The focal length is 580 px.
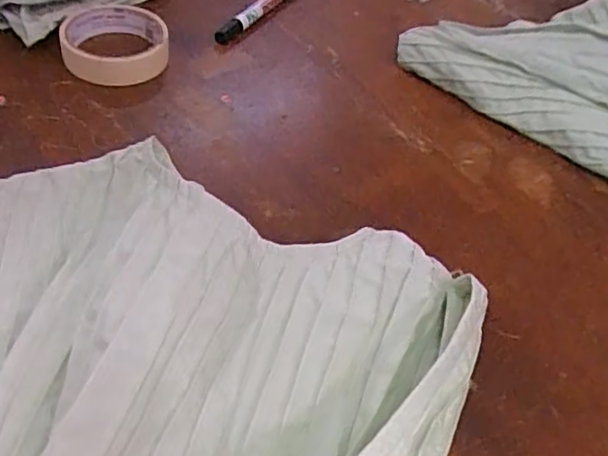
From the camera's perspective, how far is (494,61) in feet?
1.68

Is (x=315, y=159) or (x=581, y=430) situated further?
(x=315, y=159)

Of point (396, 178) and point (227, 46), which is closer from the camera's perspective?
point (396, 178)

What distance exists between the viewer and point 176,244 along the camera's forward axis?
305 millimetres

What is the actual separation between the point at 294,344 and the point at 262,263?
0.05 meters

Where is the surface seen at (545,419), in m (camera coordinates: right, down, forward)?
(0.132, 0.105, 0.335)

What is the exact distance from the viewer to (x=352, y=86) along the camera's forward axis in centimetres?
52.0

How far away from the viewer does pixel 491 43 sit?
524 mm

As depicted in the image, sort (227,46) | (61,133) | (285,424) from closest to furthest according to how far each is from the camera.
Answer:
(285,424) < (61,133) < (227,46)

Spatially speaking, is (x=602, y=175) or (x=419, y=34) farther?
(x=419, y=34)

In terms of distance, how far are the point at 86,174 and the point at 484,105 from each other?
33.4 cm

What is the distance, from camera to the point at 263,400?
11.77 inches

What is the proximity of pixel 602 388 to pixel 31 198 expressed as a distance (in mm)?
363

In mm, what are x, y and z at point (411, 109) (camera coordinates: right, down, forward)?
(93, -104, 508)

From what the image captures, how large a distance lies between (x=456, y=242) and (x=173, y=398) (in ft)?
0.75

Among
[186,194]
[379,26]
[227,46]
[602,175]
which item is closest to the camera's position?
[186,194]

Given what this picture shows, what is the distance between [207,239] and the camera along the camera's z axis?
313 millimetres

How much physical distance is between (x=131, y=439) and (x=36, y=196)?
18.1cm

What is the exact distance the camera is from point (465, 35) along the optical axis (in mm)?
532

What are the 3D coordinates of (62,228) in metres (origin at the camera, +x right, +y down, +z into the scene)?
(-0.148, 0.001, 0.348)

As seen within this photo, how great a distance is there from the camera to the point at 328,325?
32.6 cm

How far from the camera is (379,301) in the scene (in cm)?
34.0

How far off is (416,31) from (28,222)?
0.38m
